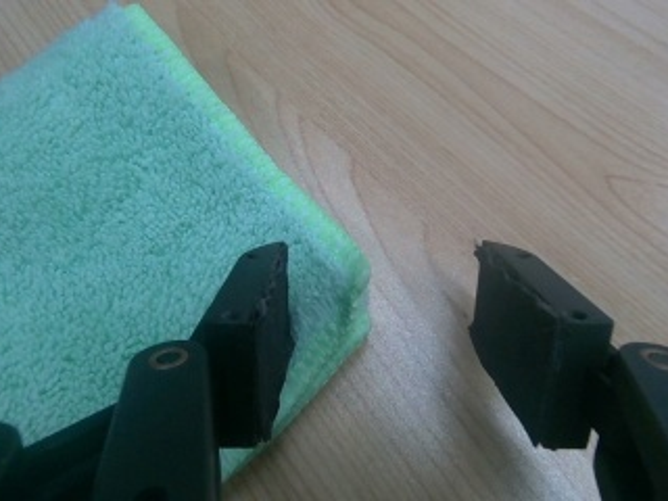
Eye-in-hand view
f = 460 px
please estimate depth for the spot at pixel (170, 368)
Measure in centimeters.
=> 6.3
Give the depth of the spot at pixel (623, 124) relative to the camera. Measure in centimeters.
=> 13.7
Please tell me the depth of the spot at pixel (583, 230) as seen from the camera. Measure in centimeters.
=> 12.3
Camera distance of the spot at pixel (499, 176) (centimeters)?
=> 13.1
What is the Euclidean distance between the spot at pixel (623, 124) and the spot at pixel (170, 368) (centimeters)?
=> 14.5
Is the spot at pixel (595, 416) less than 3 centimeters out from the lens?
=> No.
